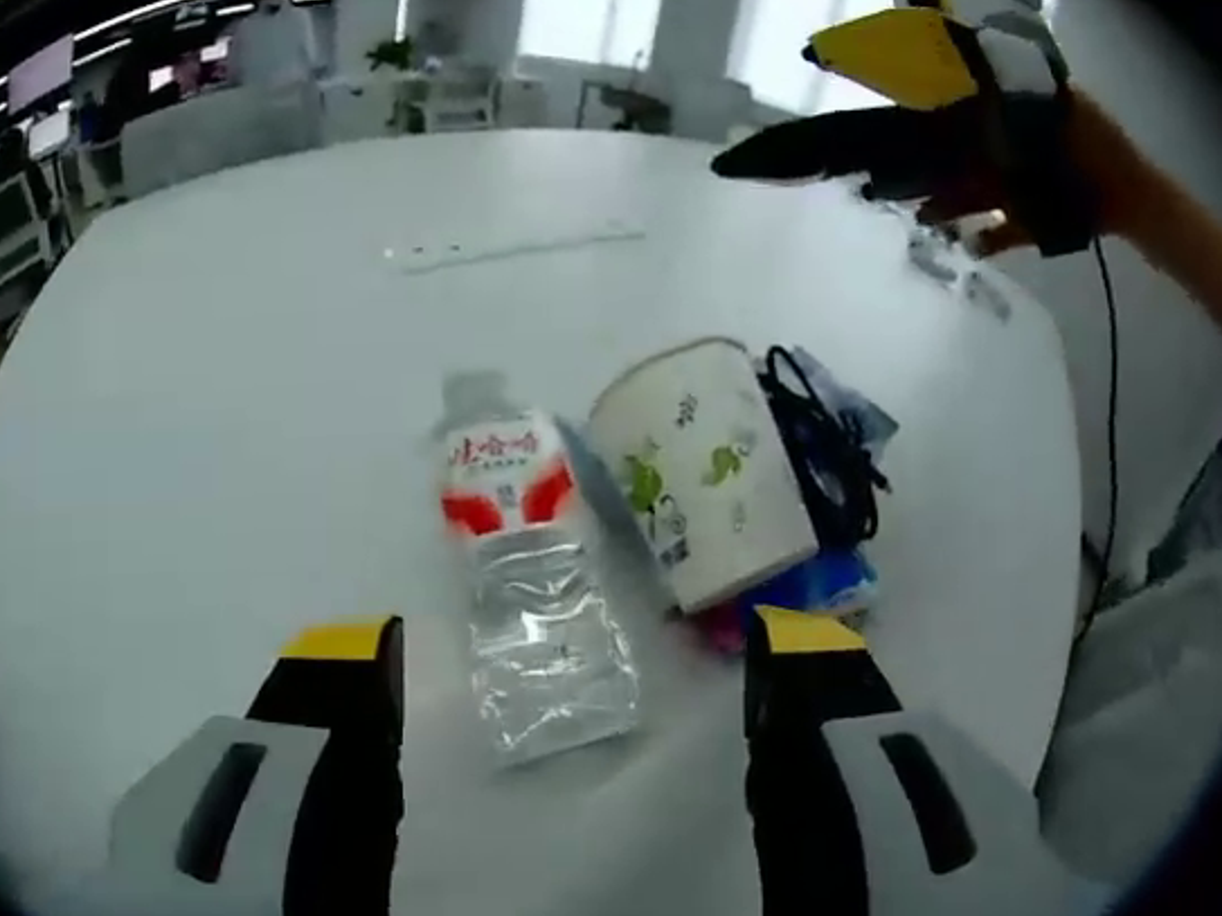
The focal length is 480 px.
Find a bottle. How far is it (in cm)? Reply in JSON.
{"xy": [552, 678], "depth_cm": 12.0}
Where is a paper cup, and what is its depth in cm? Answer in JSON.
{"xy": [683, 426], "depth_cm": 14.9}
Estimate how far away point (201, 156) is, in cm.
61.3
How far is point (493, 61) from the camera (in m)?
2.446
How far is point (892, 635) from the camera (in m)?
0.176
